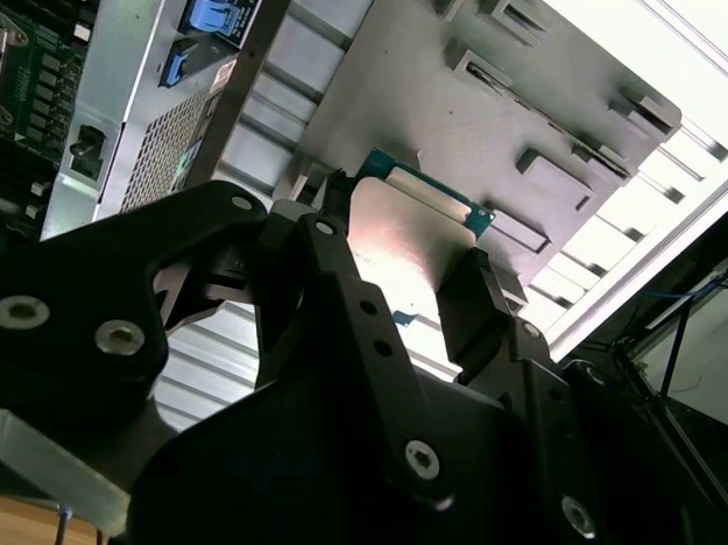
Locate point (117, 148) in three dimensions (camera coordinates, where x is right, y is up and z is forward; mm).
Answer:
(-88, 44, 162)

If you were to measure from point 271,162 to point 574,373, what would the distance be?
27.5cm

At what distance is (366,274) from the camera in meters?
0.150

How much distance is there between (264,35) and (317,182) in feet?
0.322

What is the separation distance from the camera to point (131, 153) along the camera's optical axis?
0.179m

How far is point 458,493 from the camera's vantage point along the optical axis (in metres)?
0.067

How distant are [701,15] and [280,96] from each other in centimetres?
26.8

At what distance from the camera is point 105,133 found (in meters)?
0.158

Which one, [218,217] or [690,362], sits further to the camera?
[690,362]

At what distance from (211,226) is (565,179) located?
29.0cm

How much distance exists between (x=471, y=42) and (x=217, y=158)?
0.184 meters

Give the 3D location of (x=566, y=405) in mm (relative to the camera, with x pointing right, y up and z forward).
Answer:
(40, -26, 91)

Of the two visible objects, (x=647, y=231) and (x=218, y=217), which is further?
(x=647, y=231)

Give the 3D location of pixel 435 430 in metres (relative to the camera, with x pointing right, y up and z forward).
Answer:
(0.011, -0.024, 0.069)

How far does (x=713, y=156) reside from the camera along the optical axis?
0.330 m

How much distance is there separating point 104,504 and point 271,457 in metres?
0.022

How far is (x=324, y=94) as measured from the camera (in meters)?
0.310

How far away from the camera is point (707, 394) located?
1.399m

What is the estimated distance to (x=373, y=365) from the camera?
0.074 metres

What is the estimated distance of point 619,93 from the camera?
30.0 cm

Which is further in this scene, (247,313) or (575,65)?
(247,313)

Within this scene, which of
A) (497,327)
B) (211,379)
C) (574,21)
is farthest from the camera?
(211,379)

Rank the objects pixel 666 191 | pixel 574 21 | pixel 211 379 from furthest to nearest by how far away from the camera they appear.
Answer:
1. pixel 211 379
2. pixel 666 191
3. pixel 574 21
